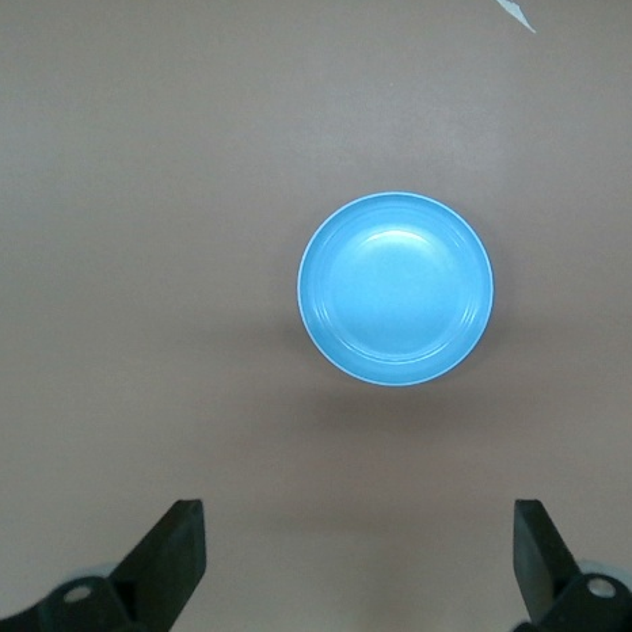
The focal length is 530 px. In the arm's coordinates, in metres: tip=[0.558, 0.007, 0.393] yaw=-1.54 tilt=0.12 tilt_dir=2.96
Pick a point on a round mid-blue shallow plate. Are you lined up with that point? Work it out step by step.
Round mid-blue shallow plate: at (396, 286)
Spot straight below the gripper: (393, 294)
Gap right in the image ~ 0.003 m
Gap up in the image ~ 0.008 m
Image right, in the arm's axes = (cos(yaw), sin(yaw)) = (cos(-1.54), sin(-1.54)) = (0.031, -1.000)
Image up, in the arm's axes = (-sin(yaw), cos(yaw)) = (1.000, 0.031)
Move = gap right * image right + gap up * image up = 0.003 * (0.031, -1.000) + 0.008 * (1.000, 0.031) = (0.008, -0.003) m
Goal = tip + move = (0.558, 0.007) + (0.008, -0.003) = (0.566, 0.004) m
Length of the move = sqrt(0.008**2 + (-0.003)**2) = 0.009 m
Lined up (within 0.02 m)? 0.009 < 0.02, so yes
